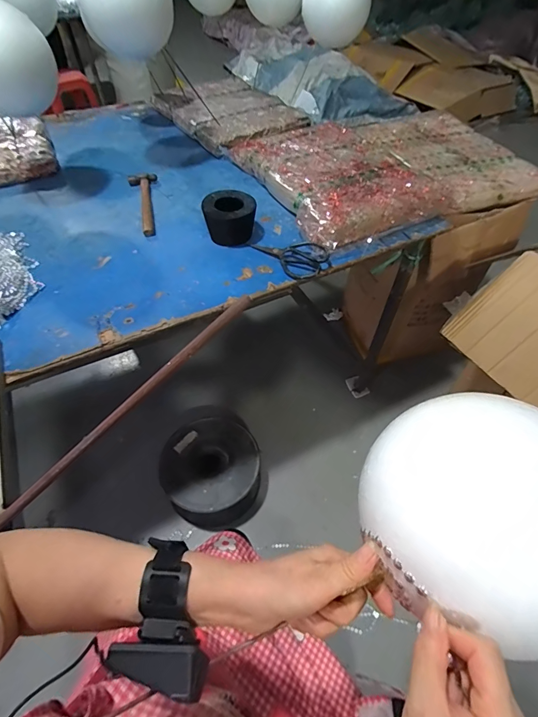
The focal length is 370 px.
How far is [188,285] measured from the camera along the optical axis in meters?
0.786

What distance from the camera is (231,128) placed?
47.26 inches

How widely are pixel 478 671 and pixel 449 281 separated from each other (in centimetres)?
115.6

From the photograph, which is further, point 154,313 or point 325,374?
point 325,374

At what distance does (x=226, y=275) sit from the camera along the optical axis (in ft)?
2.599

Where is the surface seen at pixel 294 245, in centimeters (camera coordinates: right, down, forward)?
(5.7, -25.4, 83.5)

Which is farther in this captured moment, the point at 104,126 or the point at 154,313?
the point at 104,126

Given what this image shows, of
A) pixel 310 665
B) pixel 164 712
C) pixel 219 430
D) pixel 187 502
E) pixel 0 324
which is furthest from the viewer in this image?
pixel 219 430

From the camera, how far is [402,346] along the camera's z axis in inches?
54.75

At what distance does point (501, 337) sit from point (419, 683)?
76.8 cm

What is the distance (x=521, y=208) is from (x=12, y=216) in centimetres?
140.6

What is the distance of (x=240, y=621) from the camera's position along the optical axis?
28.0 centimetres

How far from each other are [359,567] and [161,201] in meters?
0.992

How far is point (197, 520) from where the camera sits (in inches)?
44.81

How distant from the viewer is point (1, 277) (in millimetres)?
774

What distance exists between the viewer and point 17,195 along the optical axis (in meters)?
1.062

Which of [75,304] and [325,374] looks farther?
[325,374]

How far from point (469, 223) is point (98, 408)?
1457 millimetres

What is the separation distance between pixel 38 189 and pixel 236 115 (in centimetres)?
67.2

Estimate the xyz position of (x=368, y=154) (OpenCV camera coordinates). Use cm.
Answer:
(27.8, -57.3, 104.0)

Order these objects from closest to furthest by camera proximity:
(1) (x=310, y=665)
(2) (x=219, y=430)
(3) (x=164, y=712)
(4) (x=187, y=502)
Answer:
(3) (x=164, y=712)
(1) (x=310, y=665)
(4) (x=187, y=502)
(2) (x=219, y=430)

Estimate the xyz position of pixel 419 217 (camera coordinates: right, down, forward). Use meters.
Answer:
(0.360, -0.337, 0.884)

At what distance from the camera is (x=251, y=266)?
31.89 inches
